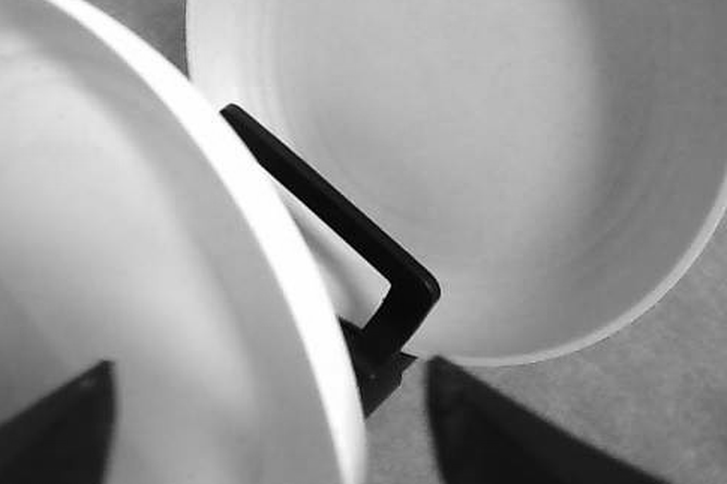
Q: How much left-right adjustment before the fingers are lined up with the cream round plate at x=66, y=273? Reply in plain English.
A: 56 millimeters to the left, approximately.
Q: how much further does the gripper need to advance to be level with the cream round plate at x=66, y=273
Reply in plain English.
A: Around 59 millimeters to go.
